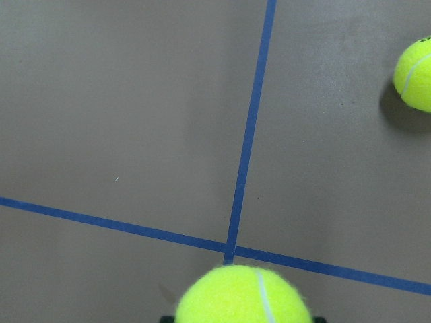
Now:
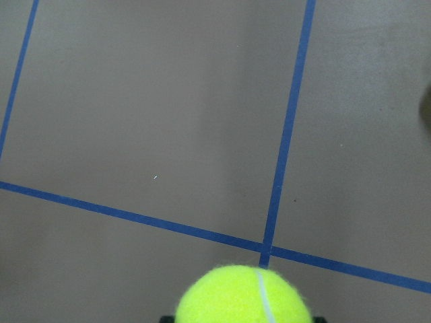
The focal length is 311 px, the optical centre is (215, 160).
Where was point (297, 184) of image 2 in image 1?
[260, 182]
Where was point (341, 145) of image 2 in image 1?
[303, 140]
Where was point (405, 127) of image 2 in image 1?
[367, 121]
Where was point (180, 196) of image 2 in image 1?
[142, 198]
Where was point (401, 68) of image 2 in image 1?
[362, 62]
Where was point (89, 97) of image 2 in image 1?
[48, 96]
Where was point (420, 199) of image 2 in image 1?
[382, 194]
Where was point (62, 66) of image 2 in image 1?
[20, 65]
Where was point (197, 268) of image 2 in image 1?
[161, 271]
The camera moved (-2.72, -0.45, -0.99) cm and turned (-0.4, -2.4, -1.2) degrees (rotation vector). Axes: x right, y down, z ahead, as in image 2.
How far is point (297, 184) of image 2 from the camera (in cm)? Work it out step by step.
In image 1: (260, 182)
Lens distortion: small
With the camera's turn undone = (260, 182) rotated by (0.4, 2.4, 1.2) degrees = (273, 181)
Parallax in x = 273 - 297 = -24 px
Pixels from centre = 273 - 215 = 58 px
Depth = (focal length * move right - pixels from centre * move ahead) / parallax = (311 * (-2.72) - 58 * (-0.99)) / (-24) = (-845.92 - (-57.42)) / (-24) = -788.5 / (-24) = 32.9 cm
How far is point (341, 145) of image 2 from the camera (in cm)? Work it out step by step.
In image 1: (303, 140)
Lens distortion: small
With the camera's turn undone = (303, 140) rotated by (0.4, 2.4, 1.2) degrees = (318, 140)
Parallax in x = 318 - 341 = -23 px
Pixels from centre = 318 - 215 = 103 px
Depth = (focal length * move right - pixels from centre * move ahead) / parallax = (311 * (-2.72) - 103 * (-0.99)) / (-23) = (-845.92 - (-101.97)) / (-23) = -743.95 / (-23) = 32.3 cm
